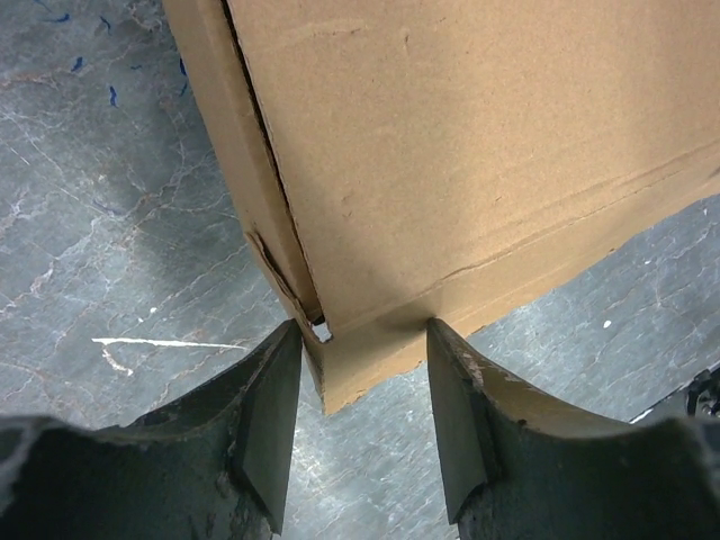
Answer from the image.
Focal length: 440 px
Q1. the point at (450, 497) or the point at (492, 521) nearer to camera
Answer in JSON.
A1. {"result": "point at (492, 521)"}

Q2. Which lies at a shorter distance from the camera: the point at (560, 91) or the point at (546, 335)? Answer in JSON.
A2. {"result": "point at (560, 91)"}

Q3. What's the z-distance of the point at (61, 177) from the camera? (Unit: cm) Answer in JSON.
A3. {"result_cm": 16.3}

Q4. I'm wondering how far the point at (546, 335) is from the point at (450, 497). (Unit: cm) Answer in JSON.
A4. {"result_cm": 23.8}

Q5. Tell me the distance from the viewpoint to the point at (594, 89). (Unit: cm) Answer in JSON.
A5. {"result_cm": 12.3}

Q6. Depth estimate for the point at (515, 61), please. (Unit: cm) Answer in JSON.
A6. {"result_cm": 10.9}

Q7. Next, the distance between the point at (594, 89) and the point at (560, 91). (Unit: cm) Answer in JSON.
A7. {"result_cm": 1.3}

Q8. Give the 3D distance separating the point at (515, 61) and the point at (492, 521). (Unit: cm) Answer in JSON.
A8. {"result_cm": 10.2}

